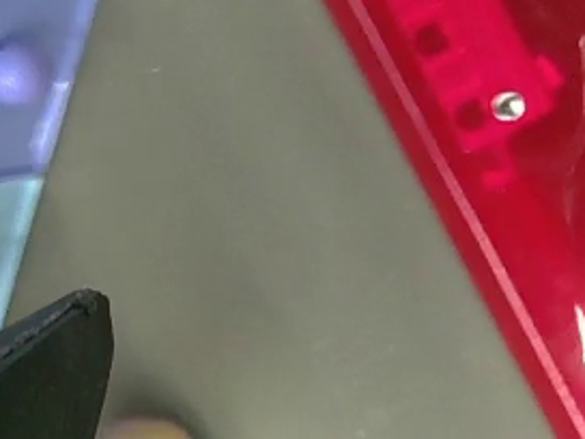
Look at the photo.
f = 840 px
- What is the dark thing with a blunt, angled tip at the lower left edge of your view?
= It looks like one of my gripper's fingers.
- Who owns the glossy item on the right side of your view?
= I can't tell from a photo.
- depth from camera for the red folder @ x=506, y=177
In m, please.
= 0.231
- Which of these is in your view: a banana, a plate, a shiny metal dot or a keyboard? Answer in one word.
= Dot
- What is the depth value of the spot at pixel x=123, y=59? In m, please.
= 0.276
